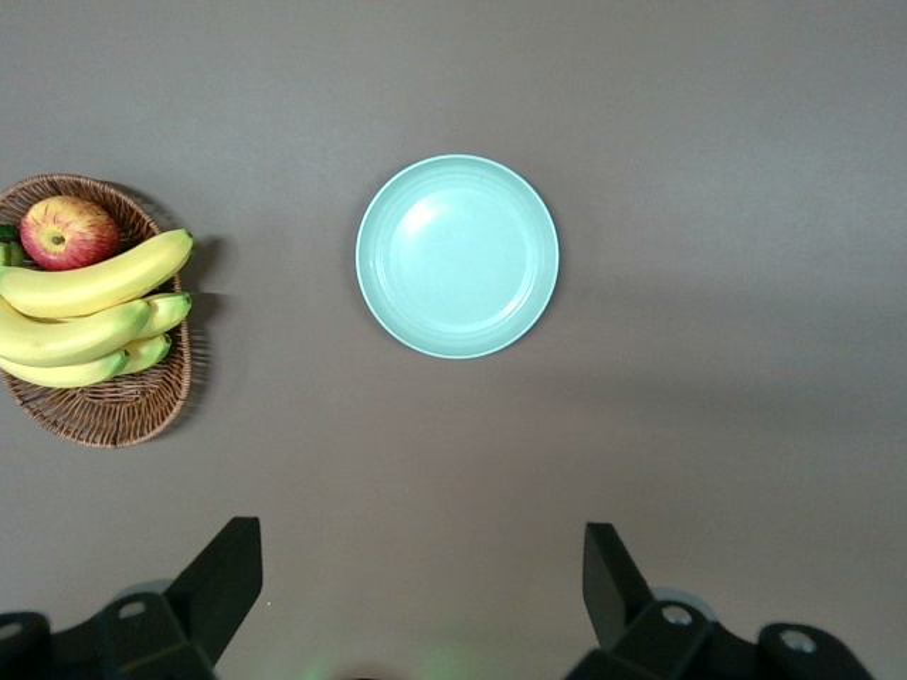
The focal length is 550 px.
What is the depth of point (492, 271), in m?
0.559
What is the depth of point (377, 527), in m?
0.633
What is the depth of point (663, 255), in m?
0.558
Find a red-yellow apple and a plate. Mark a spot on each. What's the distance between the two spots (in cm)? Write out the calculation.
Red-yellow apple: at (67, 233), depth: about 49.1 cm
Plate: at (458, 237), depth: about 55.2 cm
Gap across the image: about 35.3 cm
Depth gap = 55.2 - 49.1 = 6.1 cm
Distance = sqrt(gap across the image^2 + depth gap^2) = sqrt(35.3^2 + 6.1^2) = 35.8 cm
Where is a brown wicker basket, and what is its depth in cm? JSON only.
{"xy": [121, 411], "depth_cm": 59.5}
